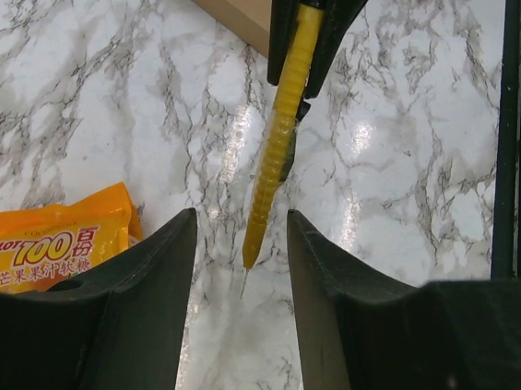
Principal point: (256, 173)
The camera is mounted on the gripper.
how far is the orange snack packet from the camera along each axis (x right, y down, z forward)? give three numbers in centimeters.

(-17.7, 6.1, 29.2)

